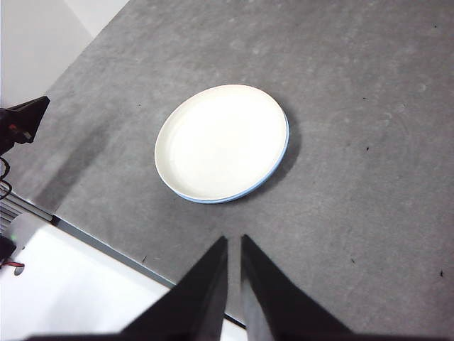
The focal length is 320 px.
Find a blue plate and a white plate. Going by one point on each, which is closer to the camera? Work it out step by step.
Blue plate: at (278, 158), depth ≈ 41.7 cm
White plate: at (220, 139), depth ≈ 49.8 cm
Compare the depths: 41.7 < 49.8
Answer: blue plate
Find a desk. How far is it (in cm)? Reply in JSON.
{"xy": [369, 106], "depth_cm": 44.6}
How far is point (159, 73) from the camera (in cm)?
67.0
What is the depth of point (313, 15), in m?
0.600
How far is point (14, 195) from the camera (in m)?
0.617
